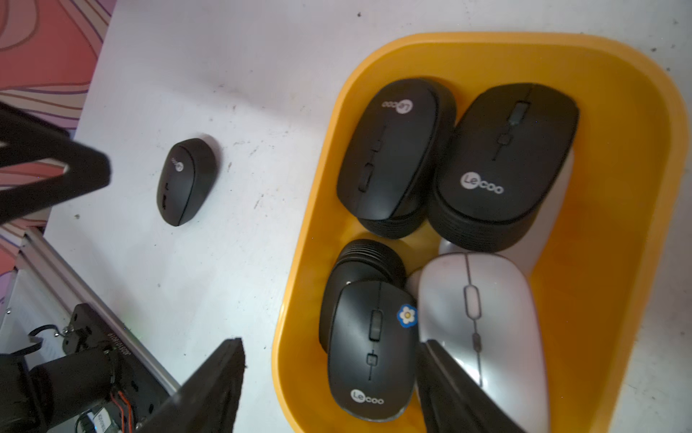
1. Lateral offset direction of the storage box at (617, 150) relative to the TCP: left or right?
The storage box at (617, 150)? right.
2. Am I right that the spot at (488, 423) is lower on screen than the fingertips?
Yes.
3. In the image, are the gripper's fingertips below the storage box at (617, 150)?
Yes.
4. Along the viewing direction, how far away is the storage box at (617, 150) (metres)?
Close to 0.125 m.
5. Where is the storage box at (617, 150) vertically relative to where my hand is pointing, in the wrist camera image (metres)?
0.060 m up in the wrist view.
